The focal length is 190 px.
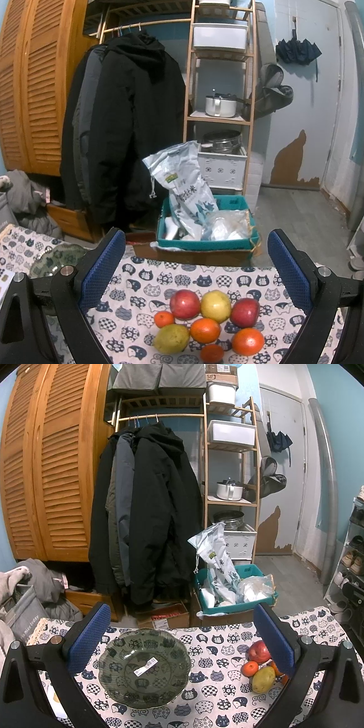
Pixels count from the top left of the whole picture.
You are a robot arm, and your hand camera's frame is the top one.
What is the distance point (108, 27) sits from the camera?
0.76 m

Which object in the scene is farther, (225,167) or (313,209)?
(313,209)

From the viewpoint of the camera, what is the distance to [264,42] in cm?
66.2

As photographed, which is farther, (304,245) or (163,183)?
(304,245)

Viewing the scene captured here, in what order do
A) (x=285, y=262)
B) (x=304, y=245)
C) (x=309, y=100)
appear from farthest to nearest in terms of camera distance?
(x=309, y=100) > (x=304, y=245) > (x=285, y=262)

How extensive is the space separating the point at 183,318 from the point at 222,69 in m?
1.13

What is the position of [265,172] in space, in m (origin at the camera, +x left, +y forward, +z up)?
(-0.771, 1.655, 0.090)

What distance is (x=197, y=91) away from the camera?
1.02m

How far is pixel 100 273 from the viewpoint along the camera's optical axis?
0.265ft

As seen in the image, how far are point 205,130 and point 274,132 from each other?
0.79m

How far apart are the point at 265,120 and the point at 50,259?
1.23m

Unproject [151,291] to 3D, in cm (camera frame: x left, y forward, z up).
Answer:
(8.1, 42.5, -27.5)

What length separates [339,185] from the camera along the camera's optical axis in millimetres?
1348

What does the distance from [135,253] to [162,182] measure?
0.42m

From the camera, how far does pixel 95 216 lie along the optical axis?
728 millimetres

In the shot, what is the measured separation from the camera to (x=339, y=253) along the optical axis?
87.8 cm

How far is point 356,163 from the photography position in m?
1.12
